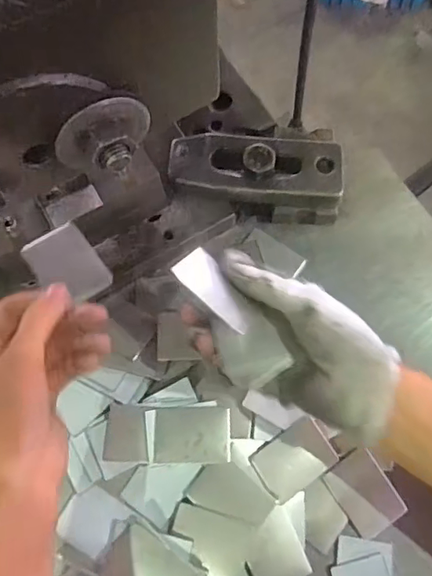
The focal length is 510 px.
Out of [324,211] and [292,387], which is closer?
[292,387]

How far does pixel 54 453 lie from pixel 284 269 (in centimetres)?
20.6

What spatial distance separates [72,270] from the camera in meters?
0.31

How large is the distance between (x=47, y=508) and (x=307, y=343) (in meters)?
0.15

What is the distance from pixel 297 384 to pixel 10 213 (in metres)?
0.21

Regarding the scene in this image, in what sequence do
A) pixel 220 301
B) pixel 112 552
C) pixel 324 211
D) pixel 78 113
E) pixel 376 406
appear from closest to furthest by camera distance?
pixel 78 113 < pixel 376 406 < pixel 220 301 < pixel 112 552 < pixel 324 211

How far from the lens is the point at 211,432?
34.1 centimetres

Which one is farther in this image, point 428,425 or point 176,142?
point 176,142

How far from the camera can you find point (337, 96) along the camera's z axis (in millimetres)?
1435

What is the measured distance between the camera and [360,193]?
40.0 centimetres

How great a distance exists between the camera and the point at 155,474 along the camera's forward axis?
0.34 m

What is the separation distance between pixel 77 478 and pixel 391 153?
1.29 m

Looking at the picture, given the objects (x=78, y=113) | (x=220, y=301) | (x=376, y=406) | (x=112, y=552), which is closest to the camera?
(x=78, y=113)

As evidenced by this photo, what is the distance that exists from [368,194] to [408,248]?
0.05 metres

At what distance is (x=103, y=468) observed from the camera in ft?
1.12

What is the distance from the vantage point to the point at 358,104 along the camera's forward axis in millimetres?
1409

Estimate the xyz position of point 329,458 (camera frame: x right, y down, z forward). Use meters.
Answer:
(0.075, 0.111, 0.343)

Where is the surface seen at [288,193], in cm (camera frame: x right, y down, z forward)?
(5.5, -7.1, 37.4)

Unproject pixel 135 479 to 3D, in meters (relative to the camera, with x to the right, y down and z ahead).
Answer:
(-0.051, 0.121, 0.340)

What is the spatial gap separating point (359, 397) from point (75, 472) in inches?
7.50

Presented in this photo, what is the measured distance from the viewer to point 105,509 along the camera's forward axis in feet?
1.10

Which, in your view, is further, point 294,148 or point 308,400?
point 294,148

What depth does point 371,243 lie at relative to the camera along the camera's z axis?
1.302ft
